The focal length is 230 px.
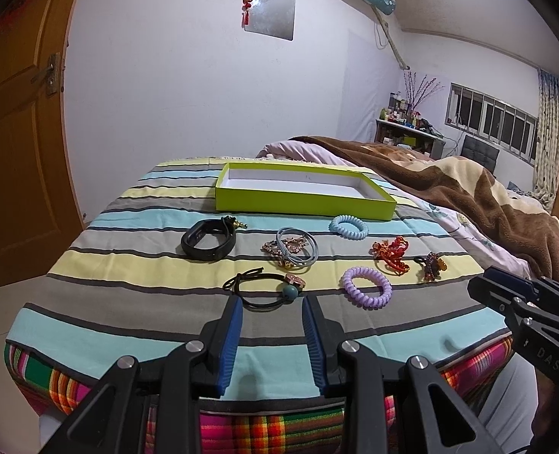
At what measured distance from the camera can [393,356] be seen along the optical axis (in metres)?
0.143

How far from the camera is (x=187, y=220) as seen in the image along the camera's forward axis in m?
0.293

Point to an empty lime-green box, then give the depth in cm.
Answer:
[305,202], 32.6 cm

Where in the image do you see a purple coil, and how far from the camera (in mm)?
(368, 287), 216 mm

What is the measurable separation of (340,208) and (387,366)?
0.932 ft

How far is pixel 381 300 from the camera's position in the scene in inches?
7.49

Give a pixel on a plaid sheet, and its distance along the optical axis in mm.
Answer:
(274, 432), 96 mm

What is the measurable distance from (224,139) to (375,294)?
1437 mm

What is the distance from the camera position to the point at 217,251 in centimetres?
22.7

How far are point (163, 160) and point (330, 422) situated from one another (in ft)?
4.734

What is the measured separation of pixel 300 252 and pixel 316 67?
183.0 cm

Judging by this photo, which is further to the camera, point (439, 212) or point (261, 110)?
point (261, 110)

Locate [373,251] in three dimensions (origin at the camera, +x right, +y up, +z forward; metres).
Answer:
(0.117, -0.030, 0.275)

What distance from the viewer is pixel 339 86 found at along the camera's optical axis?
1.741 m

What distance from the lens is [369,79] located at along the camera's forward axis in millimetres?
1907

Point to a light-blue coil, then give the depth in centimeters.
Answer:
(348, 227), 32.0 centimeters

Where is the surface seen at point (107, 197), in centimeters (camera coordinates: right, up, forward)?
(-101.5, 19.3, 110.6)

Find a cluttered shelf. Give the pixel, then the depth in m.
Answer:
(407, 124), 2.177 m

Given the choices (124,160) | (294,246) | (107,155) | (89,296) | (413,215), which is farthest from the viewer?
(124,160)

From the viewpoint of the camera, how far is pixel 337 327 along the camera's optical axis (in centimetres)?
8.8

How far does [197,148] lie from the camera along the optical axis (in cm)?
133.4

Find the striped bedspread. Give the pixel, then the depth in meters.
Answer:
[129,254], 0.219 meters
